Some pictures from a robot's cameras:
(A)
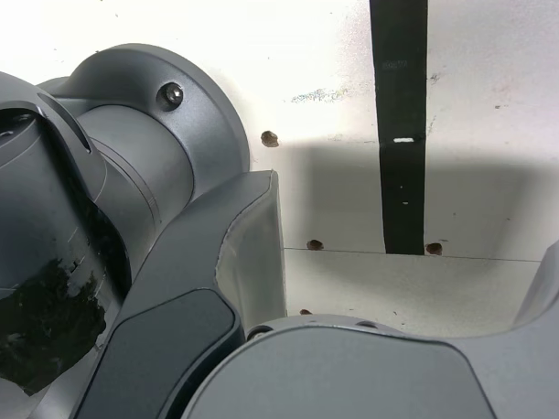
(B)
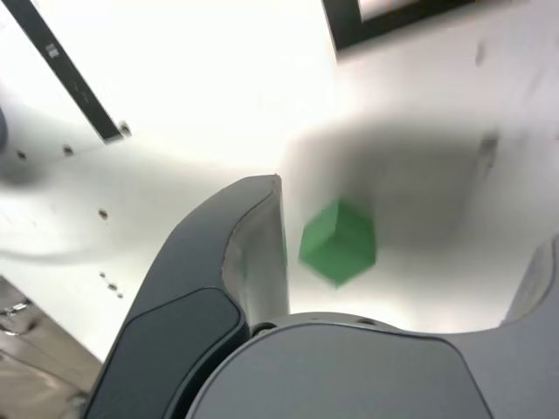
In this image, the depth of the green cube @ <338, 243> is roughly 23.5 cm.
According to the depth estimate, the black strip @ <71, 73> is 23.7 cm from the camera.
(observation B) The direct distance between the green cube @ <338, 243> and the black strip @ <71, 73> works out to 22.1 cm.
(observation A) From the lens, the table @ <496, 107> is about 14.1 cm away.
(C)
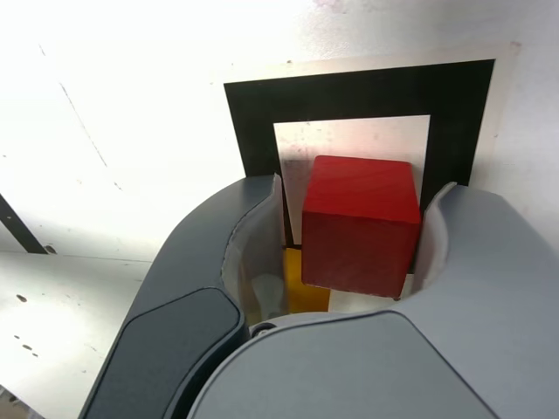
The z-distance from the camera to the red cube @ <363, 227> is 11.7 cm.
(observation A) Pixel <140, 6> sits 15.6 cm from the camera.
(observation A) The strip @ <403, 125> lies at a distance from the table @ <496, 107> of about 3.5 cm.
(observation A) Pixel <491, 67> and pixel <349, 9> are 5.8 cm apart.
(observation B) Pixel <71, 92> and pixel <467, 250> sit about 31.9 cm from each other.
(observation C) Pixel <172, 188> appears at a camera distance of 18.0 cm.
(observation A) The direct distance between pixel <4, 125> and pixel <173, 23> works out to 9.3 cm.
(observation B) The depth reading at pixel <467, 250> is 26.3 cm.
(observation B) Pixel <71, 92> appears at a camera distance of 24.6 cm.
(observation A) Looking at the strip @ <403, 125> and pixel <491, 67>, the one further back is the strip @ <403, 125>.
